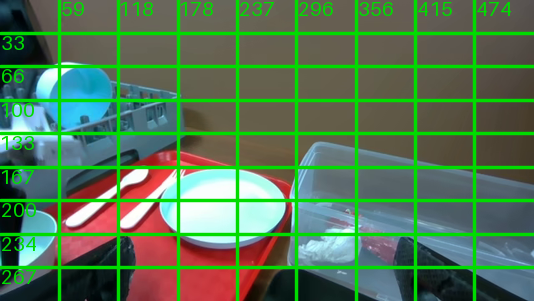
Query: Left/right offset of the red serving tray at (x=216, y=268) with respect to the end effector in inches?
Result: left 2.2
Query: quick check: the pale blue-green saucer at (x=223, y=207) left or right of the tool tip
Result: left
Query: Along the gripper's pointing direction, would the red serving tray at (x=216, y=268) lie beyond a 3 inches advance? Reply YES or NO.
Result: YES
